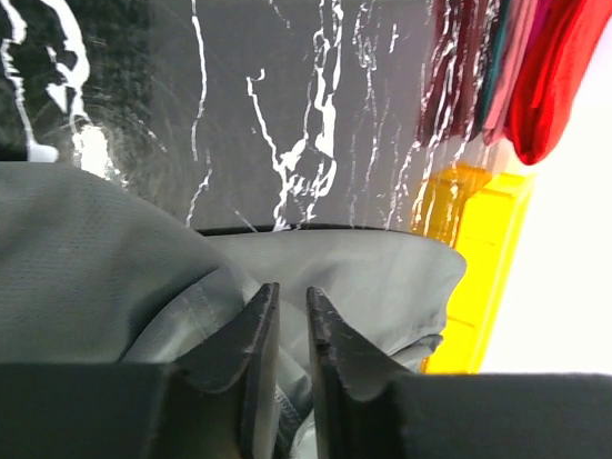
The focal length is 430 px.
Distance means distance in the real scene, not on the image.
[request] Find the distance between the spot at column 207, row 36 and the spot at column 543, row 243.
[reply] 77.9cm
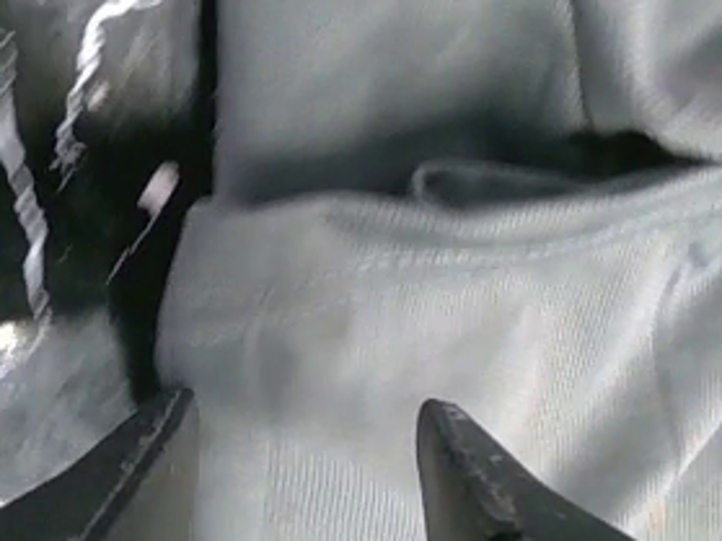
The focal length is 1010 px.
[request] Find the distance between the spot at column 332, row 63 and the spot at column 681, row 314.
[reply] 10.7cm
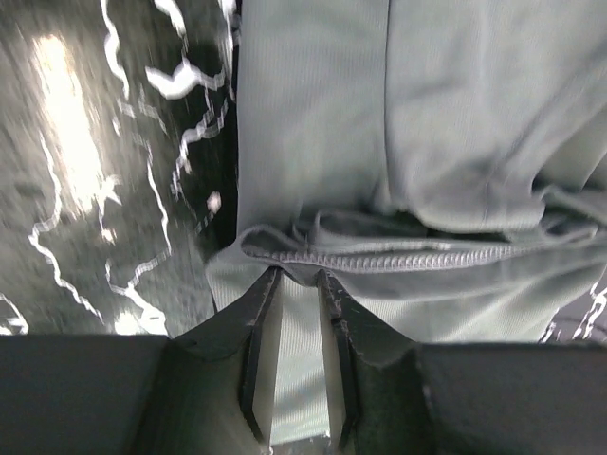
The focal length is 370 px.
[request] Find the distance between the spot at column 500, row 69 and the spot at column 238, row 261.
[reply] 12.9cm
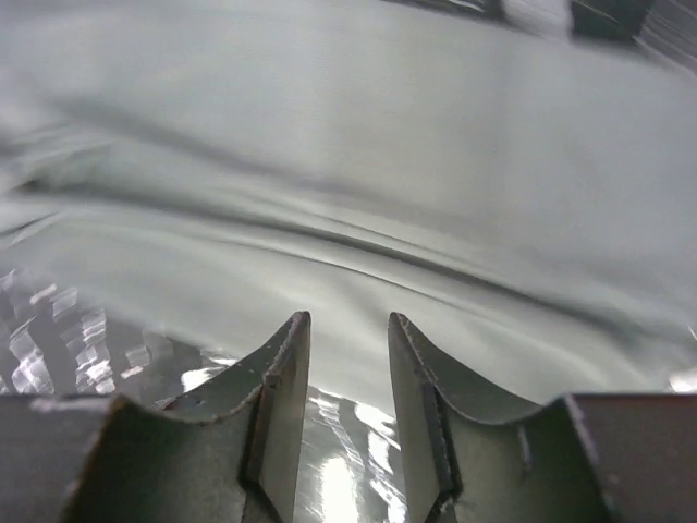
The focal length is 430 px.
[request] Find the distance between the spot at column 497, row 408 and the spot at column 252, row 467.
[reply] 4.1cm
